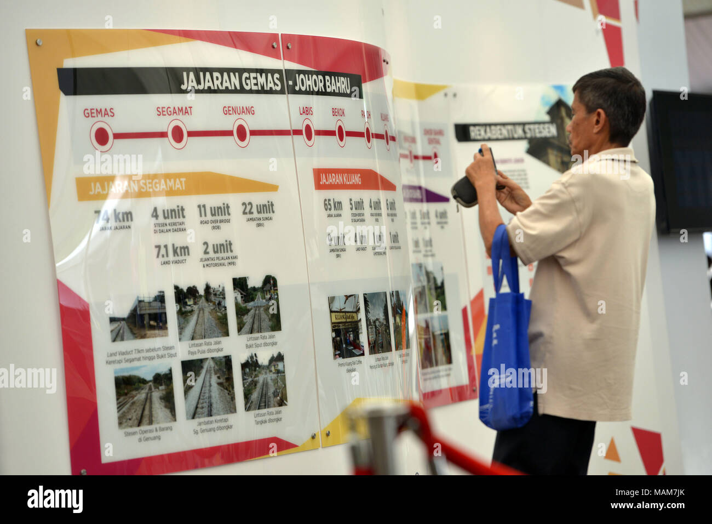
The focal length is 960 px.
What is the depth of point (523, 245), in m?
2.575
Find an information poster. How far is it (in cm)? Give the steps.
Location: (176, 247)
Opposite edges: (147, 33), (204, 465)
Apparent size = √((204 − 147)² + (465 − 33)²) = 436 px
Actual size ≈ 110.1 cm
Distance = focal length × actual size / apparent size = 960 × 110.1 / 436 = 242.4 cm
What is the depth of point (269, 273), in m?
2.507
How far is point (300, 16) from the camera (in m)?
2.604
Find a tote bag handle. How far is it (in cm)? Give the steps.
Location: (503, 261)
Opposite edges: (498, 225), (512, 292)
Apparent size = √((512 − 498)² + (292 − 225)²) = 68 px
Actual size ≈ 18.7 cm
Distance = focal length × actual size / apparent size = 960 × 18.7 / 68 = 264.0 cm
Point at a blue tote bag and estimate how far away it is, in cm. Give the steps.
Location: (505, 346)
Opposite edges: (503, 224), (505, 428)
Apparent size = √((505 − 503)² + (428 − 224)²) = 204 px
Actual size ≈ 54.9 cm
Distance = focal length × actual size / apparent size = 960 × 54.9 / 204 = 258.4 cm
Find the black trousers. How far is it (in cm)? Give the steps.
Location: (547, 445)
Opposite edges: (494, 448), (592, 443)
Apparent size = √((592 − 494)² + (448 − 443)²) = 98 px
Actual size ≈ 26.7 cm
Distance = focal length × actual size / apparent size = 960 × 26.7 / 98 = 261.6 cm
